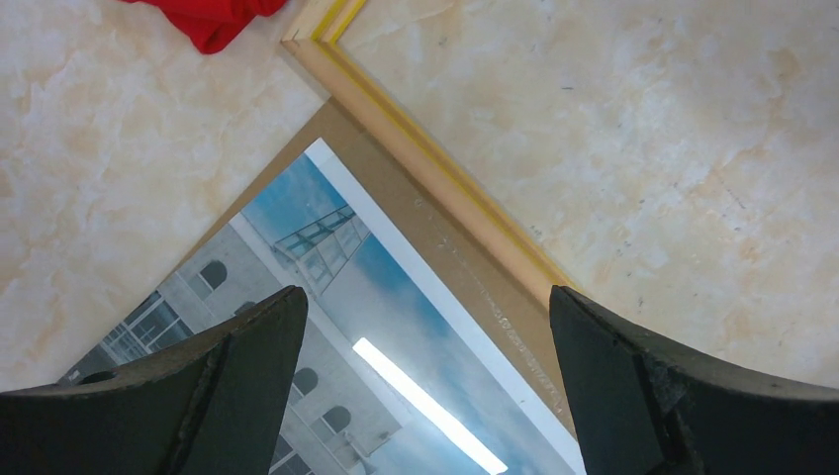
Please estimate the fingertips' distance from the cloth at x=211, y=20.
231 mm
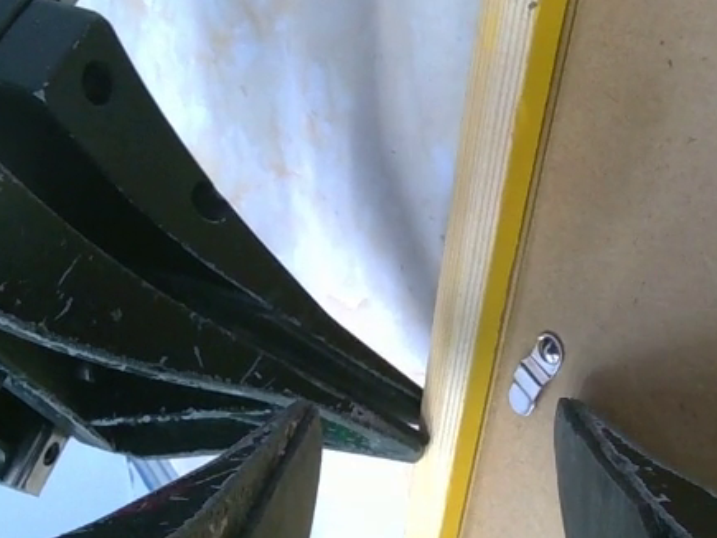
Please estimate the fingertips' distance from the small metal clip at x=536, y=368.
23 mm
